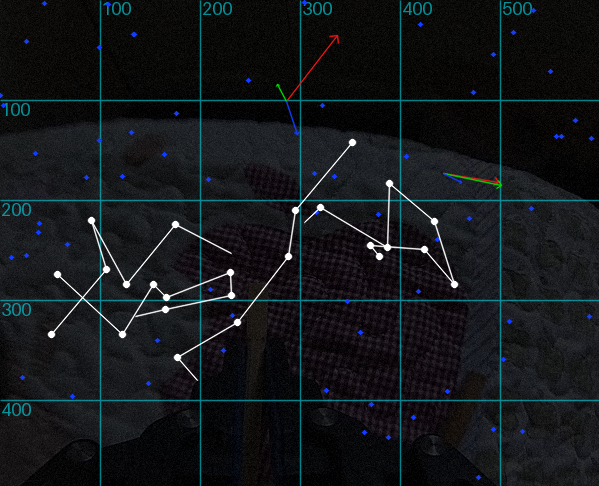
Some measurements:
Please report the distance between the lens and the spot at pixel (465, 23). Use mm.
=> 522
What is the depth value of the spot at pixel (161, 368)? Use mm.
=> 129
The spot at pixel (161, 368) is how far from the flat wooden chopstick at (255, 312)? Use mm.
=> 49
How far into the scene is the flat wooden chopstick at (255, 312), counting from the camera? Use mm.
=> 121
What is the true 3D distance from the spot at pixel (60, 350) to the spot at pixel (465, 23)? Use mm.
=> 757
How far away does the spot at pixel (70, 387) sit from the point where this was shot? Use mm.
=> 124
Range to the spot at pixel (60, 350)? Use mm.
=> 131
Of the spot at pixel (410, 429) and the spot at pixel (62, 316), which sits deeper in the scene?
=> spot at pixel (62, 316)
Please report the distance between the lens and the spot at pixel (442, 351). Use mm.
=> 129
